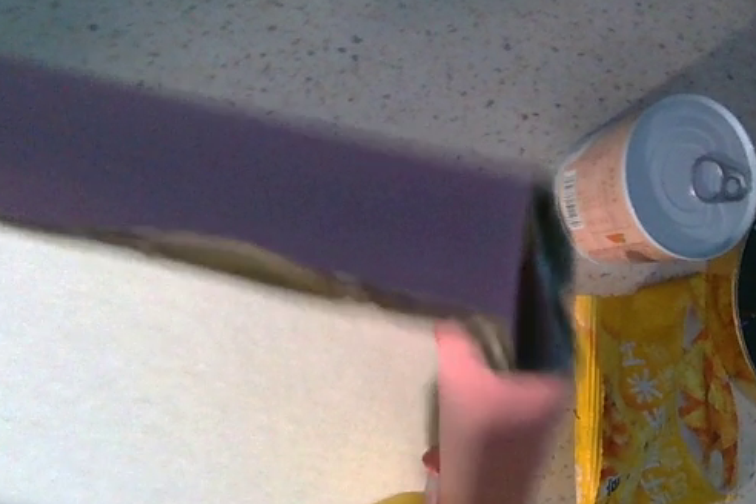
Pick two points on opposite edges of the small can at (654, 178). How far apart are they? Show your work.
True size ≈ 7.1 cm
Edge pixels: (628, 115), (689, 259)
Size in the image = √((689 - 628)² + (259 - 115)²) = 156 px
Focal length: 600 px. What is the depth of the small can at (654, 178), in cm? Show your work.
Depth = focal length · true size / size in the image = 600 · 7.1 / 156 = 27.3 cm
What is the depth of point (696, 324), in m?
0.327
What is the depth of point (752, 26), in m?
0.362
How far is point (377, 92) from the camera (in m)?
0.286
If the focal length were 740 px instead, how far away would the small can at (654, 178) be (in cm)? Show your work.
Depth = focal length · true size / size in the image = 740 · 7.1 / 156 = 33.7 cm
